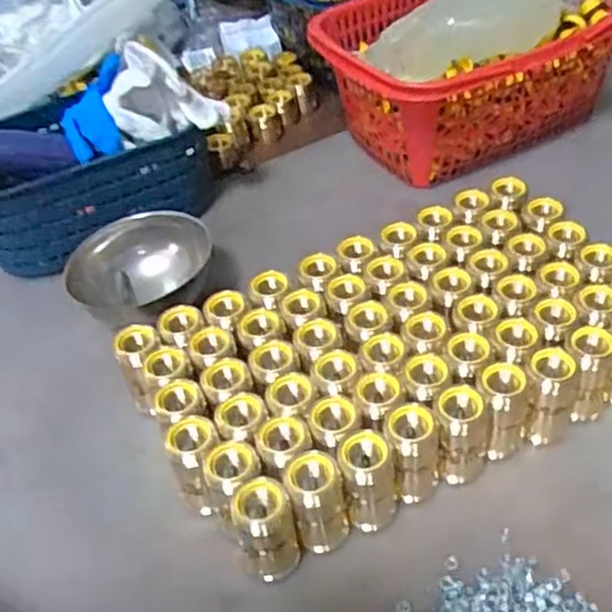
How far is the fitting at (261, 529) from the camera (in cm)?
40.9
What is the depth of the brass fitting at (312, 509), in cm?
41.8
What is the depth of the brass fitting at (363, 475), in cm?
42.5
